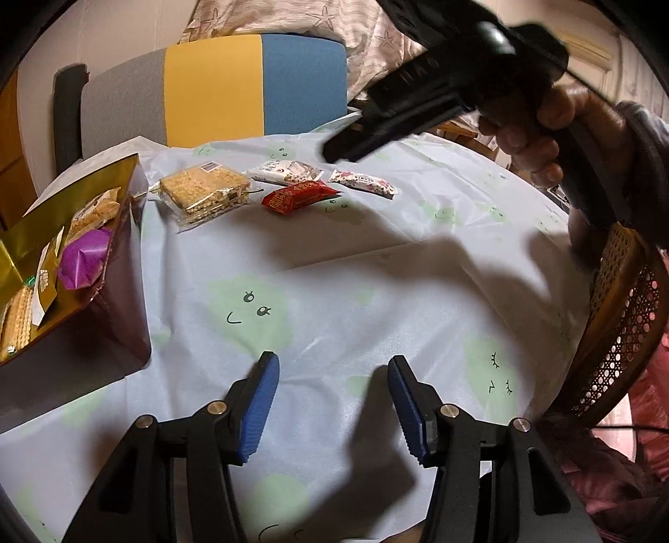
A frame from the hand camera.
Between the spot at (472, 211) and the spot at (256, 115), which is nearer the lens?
the spot at (472, 211)
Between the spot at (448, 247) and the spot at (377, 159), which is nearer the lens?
the spot at (448, 247)
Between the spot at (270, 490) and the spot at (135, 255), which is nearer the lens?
the spot at (270, 490)
